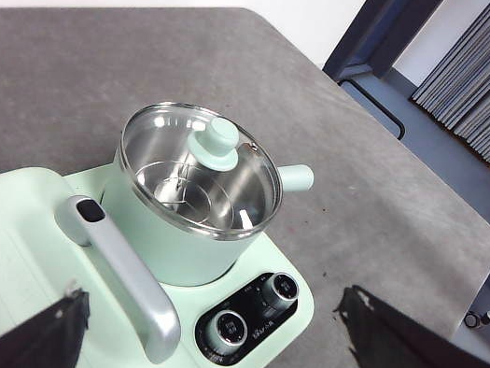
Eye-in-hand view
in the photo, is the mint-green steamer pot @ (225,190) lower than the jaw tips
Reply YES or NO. NO
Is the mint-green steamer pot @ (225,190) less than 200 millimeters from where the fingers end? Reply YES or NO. NO
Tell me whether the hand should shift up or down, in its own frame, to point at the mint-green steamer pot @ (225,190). down
